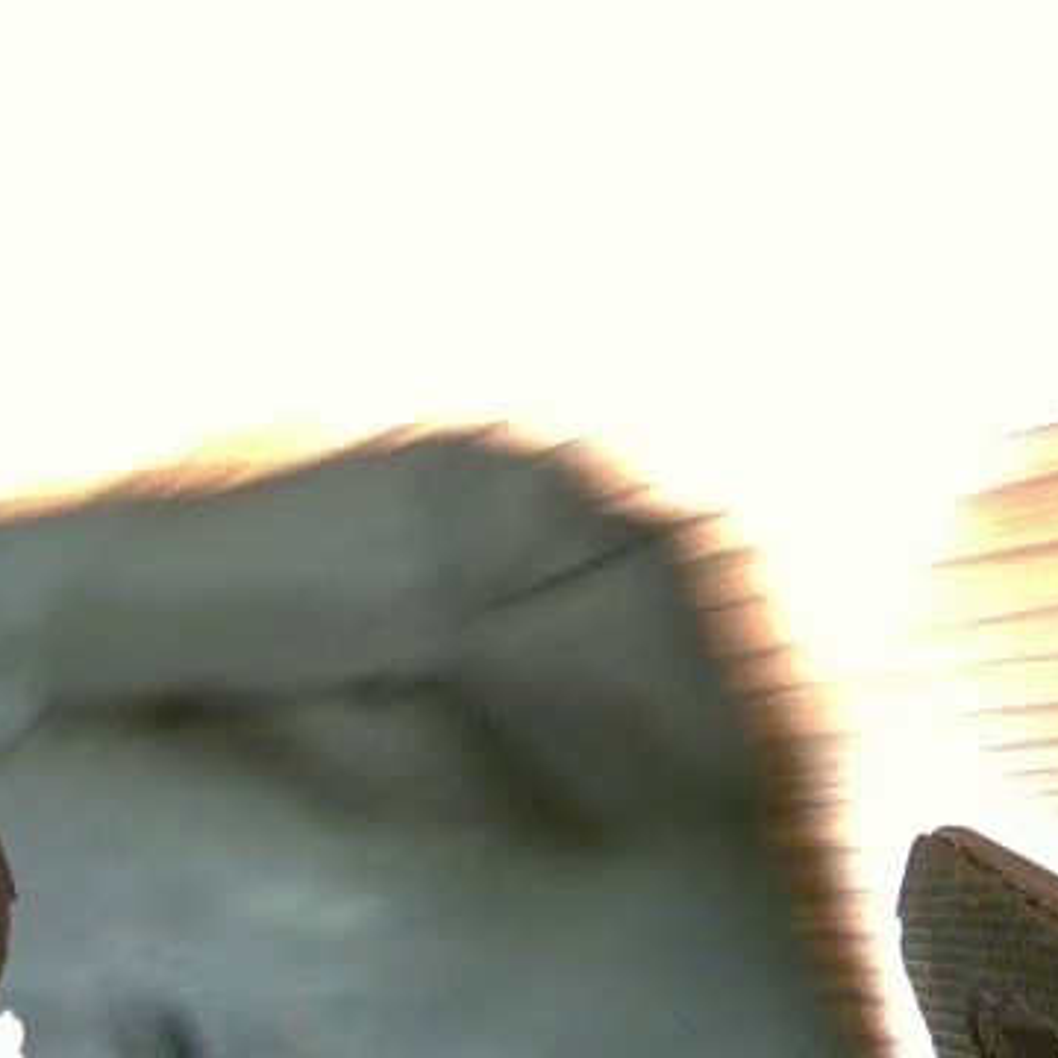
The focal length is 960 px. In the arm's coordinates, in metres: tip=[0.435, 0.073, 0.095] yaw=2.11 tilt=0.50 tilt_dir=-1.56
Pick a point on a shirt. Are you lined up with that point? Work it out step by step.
Shirt: pixel (257, 677)
Going straight down, the gripper lands at: (682, 618)
Offset right in the picture ≈ -0.105 m
Offset up in the picture ≈ -0.029 m
Picture right, in the arm's axes = (cos(yaw), sin(yaw)) = (cos(2.11), sin(2.11)) = (-0.513, 0.858)
Picture up, in the arm's axes = (-sin(yaw), cos(yaw)) = (-0.858, -0.513)
Move = offset right * picture right + offset up * picture up = -0.105 * (-0.513, 0.858) + (-0.029) * (-0.858, -0.513) = (0.079, -0.075) m
New position = tip + move = (0.435, 0.073) + (0.079, -0.075) = (0.514, -0.002) m
Distance to move = sqrt(0.079^2 + (-0.075)^2) = 0.109 m
Lined up (within 0.02 m)? 0.109 >= 0.02, so no
